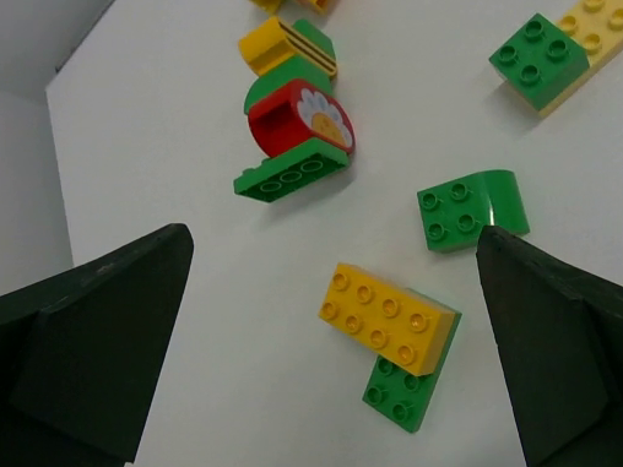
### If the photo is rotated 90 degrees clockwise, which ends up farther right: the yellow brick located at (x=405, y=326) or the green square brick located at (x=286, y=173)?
the green square brick

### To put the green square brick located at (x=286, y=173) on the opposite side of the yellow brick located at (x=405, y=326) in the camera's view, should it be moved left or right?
right

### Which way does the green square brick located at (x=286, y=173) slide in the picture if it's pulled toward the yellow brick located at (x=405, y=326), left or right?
right

